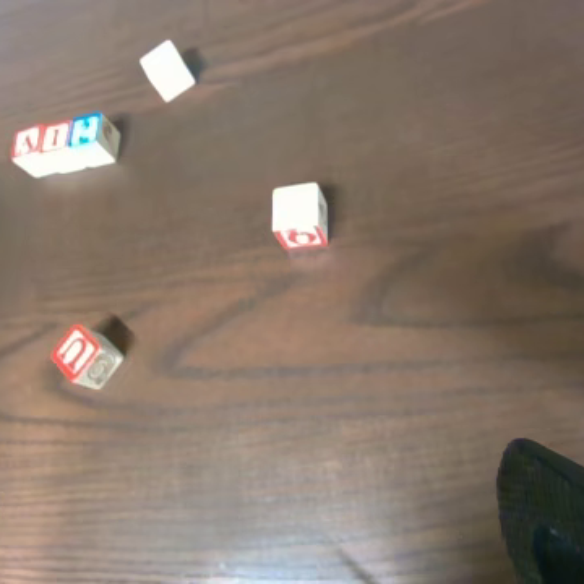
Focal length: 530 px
In the plane perpendicular to the gripper's axis, the tool must move to align with the plain pale cube near <164, 65> by 0.059 m to the left and 0.060 m up.
The distance between the camera and the plain pale cube near <164, 65> comes out to 0.426 m.
